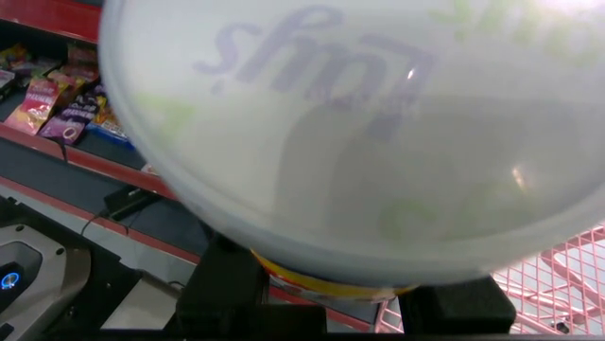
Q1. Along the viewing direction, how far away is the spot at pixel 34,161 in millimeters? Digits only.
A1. 1207

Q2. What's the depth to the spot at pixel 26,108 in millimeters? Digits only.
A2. 832

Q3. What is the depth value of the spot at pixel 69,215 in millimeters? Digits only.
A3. 1130

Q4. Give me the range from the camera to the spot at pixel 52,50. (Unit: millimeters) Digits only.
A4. 974

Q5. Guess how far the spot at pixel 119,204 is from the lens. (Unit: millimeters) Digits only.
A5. 1098

